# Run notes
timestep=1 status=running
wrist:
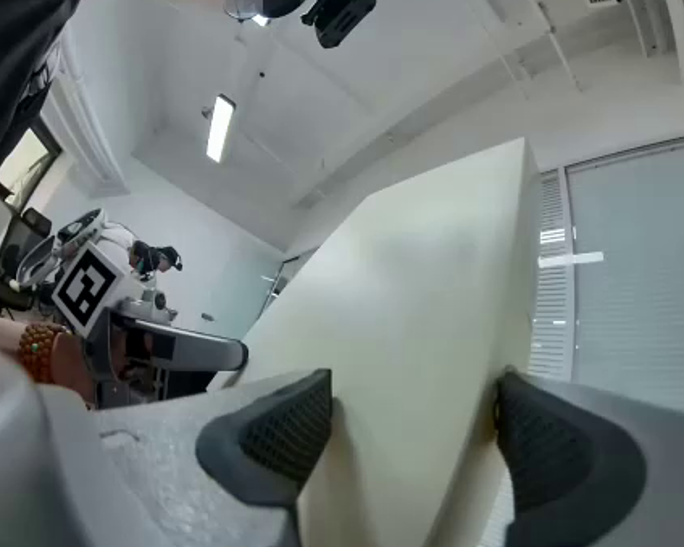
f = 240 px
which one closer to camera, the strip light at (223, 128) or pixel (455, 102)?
Pixel (455, 102)

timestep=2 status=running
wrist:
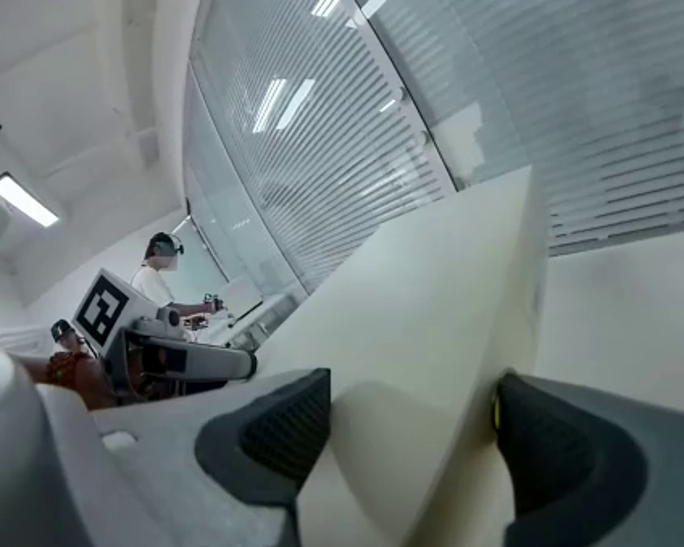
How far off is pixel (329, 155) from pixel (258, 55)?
0.52 meters

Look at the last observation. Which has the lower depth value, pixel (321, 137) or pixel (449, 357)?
Pixel (449, 357)

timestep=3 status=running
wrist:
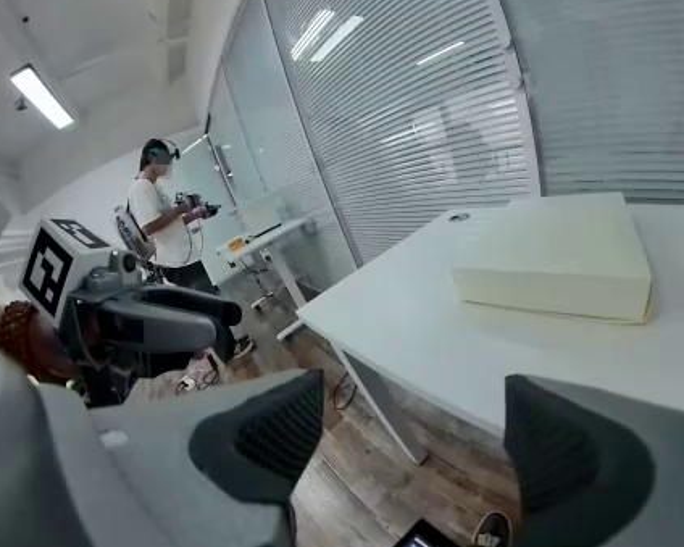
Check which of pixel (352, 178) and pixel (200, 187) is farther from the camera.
Pixel (200, 187)

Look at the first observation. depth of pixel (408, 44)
1.51 meters

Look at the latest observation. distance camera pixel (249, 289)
3.51 meters

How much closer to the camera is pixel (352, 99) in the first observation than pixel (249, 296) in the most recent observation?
1.01 meters

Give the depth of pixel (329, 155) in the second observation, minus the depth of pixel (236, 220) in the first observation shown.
-3.54 meters

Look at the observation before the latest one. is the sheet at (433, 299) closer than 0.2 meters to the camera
Yes

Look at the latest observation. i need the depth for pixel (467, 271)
0.30 meters

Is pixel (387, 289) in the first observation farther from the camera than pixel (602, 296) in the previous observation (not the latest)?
No

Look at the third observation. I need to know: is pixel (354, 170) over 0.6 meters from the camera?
Yes

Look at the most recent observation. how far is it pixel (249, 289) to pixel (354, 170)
2.83 meters

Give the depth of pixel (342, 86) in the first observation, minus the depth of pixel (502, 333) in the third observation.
1.91 meters

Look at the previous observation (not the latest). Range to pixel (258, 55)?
0.73 meters

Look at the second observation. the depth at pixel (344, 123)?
0.62 meters

